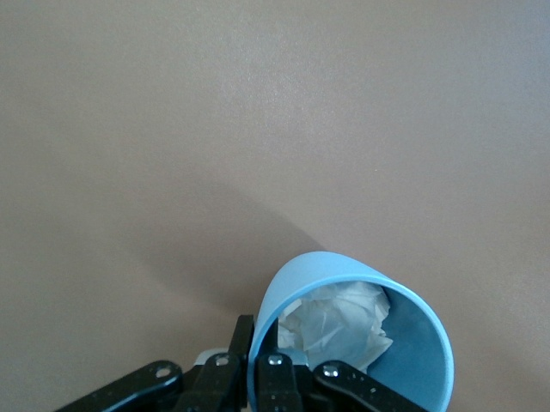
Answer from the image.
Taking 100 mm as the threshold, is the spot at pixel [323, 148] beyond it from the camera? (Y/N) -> Y.
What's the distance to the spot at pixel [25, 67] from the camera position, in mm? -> I'd say 217 mm.
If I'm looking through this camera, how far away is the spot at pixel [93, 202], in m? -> Roughly 0.224 m.
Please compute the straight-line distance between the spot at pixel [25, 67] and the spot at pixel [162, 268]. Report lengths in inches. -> Somewhere around 6.3 in.
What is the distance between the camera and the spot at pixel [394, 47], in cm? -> It's roughly 21.1 cm from the lens.
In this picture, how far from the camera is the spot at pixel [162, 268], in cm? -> 22.7 cm.
